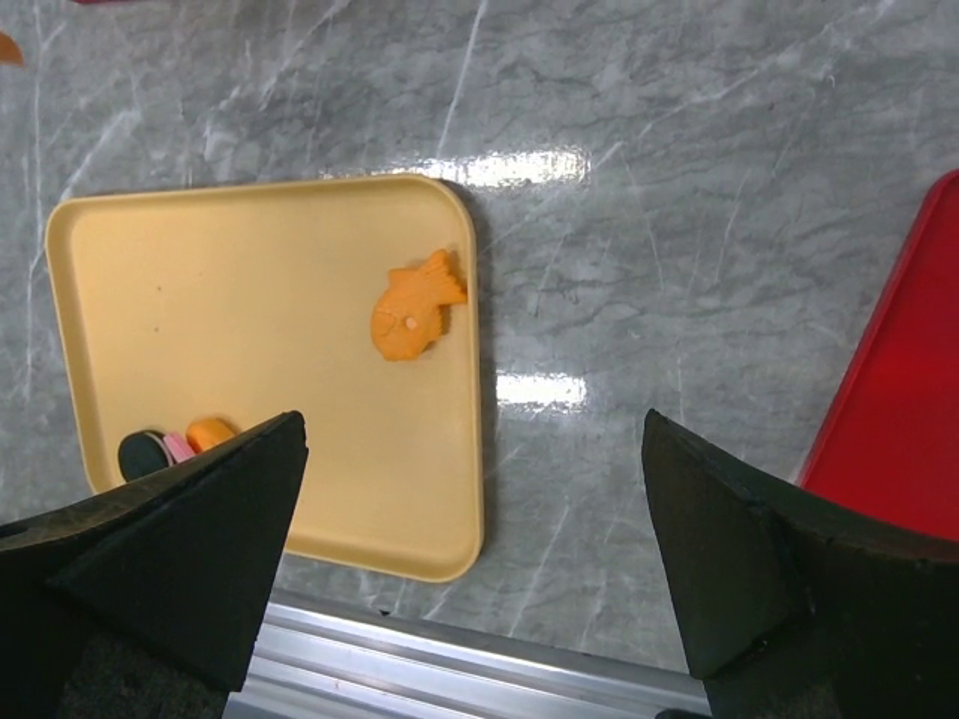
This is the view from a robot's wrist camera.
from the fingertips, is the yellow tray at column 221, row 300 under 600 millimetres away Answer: Yes
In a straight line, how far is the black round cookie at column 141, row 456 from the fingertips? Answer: It's 341 millimetres.
